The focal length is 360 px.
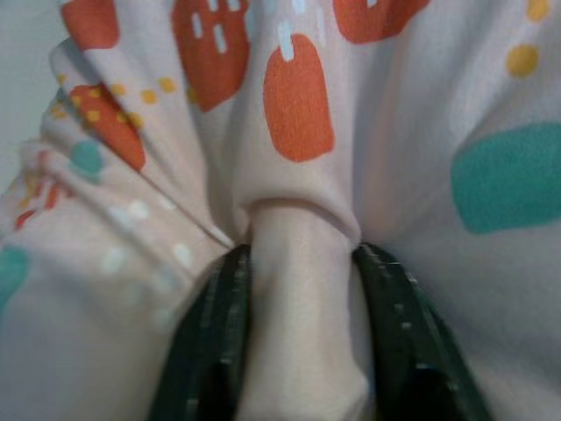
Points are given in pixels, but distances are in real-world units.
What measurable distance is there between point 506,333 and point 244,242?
66 millimetres

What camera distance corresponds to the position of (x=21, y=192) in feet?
0.40

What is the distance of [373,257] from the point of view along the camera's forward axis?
9.0 centimetres

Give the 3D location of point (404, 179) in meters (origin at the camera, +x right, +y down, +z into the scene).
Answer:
(0.030, -0.007, 0.089)

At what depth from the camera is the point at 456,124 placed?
0.256 ft

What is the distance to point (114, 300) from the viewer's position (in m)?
0.10

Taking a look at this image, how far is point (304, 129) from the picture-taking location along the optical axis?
0.09m

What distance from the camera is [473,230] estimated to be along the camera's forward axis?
77 mm

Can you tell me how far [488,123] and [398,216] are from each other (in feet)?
0.10

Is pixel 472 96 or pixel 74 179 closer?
pixel 472 96

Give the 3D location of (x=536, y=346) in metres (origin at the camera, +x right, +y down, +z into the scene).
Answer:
(0.048, 0.026, 0.068)

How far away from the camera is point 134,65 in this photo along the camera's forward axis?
0.11 meters

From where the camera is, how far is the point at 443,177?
0.265ft

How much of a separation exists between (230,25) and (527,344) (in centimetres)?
10.2

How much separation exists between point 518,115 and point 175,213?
0.09 m

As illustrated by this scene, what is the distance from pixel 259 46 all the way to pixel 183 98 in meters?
0.04

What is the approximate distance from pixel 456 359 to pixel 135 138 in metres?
0.11

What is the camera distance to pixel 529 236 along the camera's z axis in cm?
6.9

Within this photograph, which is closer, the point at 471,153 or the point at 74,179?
the point at 471,153

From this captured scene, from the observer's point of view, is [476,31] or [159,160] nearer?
[476,31]

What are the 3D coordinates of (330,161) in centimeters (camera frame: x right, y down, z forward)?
(1.2, -1.2, 8.9)
